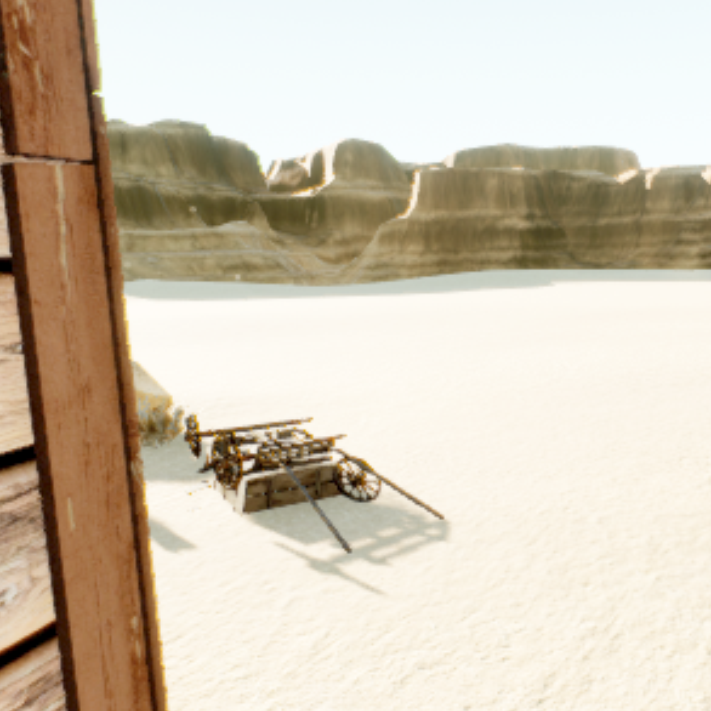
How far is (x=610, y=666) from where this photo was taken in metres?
5.67

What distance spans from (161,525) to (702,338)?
21354 millimetres

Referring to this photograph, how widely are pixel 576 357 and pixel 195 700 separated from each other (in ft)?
61.6

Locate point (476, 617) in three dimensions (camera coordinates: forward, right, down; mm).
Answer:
(6768, 1112, 2321)

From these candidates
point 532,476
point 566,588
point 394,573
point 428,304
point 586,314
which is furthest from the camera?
point 428,304

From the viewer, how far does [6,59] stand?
1189 millimetres

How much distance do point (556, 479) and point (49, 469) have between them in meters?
10.1

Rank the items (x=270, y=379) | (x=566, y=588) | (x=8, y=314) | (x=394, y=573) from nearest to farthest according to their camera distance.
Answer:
(x=8, y=314) < (x=566, y=588) < (x=394, y=573) < (x=270, y=379)

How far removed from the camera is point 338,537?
882cm

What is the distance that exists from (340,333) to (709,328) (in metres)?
16.2

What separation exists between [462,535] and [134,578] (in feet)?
25.6

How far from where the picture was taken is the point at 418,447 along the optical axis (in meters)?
13.2

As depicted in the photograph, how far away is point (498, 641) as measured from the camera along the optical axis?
629cm

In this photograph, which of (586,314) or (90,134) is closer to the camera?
(90,134)

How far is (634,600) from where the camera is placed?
21.9 feet

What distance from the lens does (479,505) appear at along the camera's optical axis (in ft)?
32.2

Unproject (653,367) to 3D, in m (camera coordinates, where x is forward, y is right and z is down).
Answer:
(19.95, 8.17, 0.34)

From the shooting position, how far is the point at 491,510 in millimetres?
9576

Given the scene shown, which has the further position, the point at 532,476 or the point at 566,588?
the point at 532,476

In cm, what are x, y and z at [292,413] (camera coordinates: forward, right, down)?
(1726, -117, 126)

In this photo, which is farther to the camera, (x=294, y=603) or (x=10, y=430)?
(x=294, y=603)

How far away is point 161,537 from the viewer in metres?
9.91

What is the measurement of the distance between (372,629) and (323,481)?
3.97m
